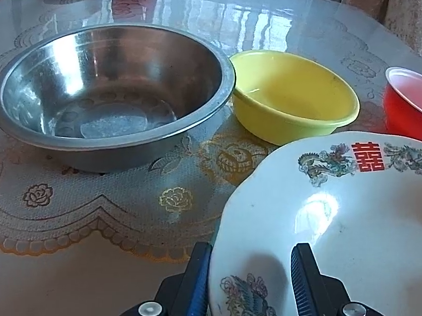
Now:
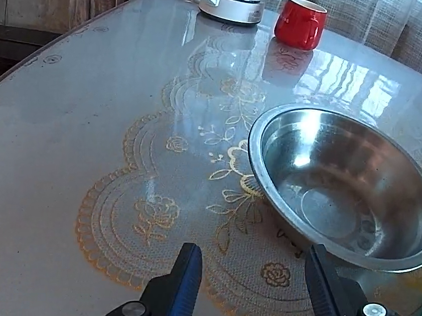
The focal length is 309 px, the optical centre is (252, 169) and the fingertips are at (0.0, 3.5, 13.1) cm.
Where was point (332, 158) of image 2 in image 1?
[102, 72]
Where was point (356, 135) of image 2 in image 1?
[118, 39]
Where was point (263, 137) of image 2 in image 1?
[9, 80]
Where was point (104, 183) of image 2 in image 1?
out of view
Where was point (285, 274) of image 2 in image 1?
[47, 193]
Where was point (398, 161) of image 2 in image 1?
[168, 40]
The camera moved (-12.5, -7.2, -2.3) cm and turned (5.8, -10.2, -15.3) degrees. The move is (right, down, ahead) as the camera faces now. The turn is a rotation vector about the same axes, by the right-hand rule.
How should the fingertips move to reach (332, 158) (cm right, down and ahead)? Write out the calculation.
In image 1: (102, 72)
Lens distortion: too large to triangulate
Estimated depth ~ 29.3 cm
Right of the camera ~ 7.8 cm
Down from the camera ~ -1.1 cm
Offset = (right, down, depth) - fingertips = (7.8, -1.1, 29.3) - (0.0, 3.5, 13.1) = (7.8, -4.6, 16.2) cm
Is that point where the fingertips would close? no
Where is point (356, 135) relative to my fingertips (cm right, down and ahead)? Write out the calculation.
In image 1: (118, 39)
Lens distortion: too large to triangulate
Estimated depth ~ 29.1 cm
Right of the camera ~ 10.2 cm
Down from the camera ~ -3.4 cm
Offset = (right, down, depth) - fingertips = (10.2, -3.4, 29.1) - (0.0, 3.5, 13.1) = (10.2, -6.9, 16.0) cm
Is that point where the fingertips would close? no
